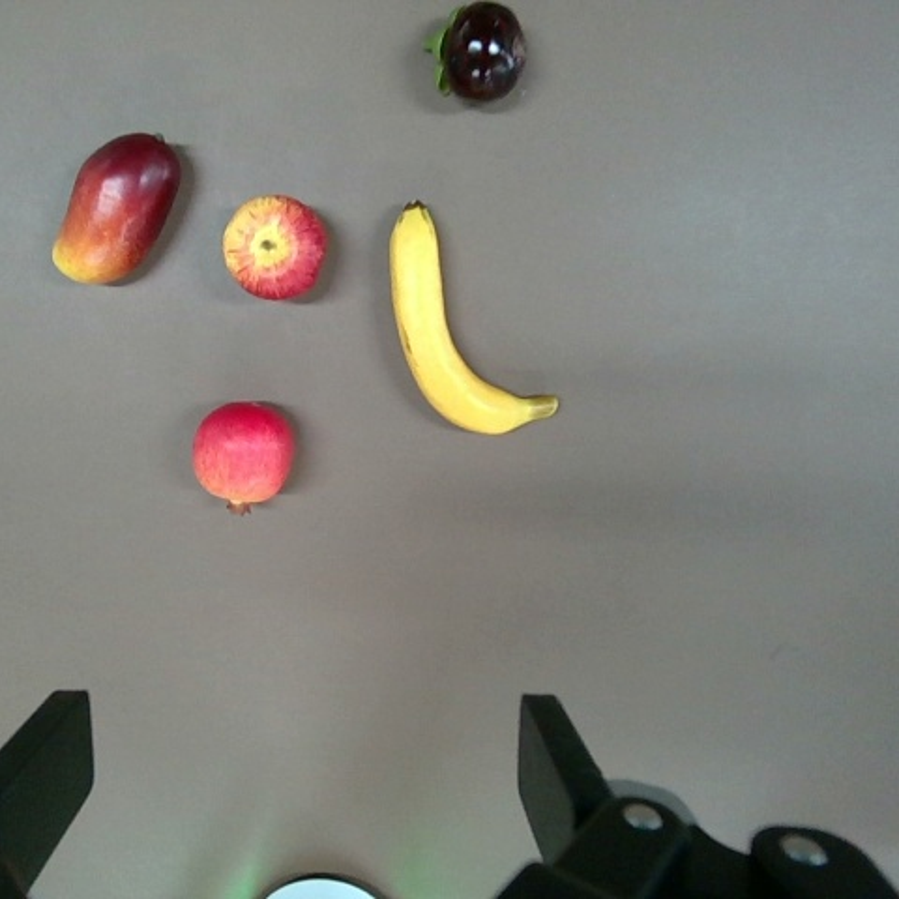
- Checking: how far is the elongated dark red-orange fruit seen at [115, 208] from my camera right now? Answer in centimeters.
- 50.8 centimeters
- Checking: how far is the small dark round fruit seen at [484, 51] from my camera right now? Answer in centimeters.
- 47.6 centimeters
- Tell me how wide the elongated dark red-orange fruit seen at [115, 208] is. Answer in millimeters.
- 66 millimeters
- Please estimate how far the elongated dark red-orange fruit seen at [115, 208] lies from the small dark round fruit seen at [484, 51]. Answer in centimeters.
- 27.2 centimeters
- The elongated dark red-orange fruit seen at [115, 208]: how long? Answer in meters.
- 0.115 meters
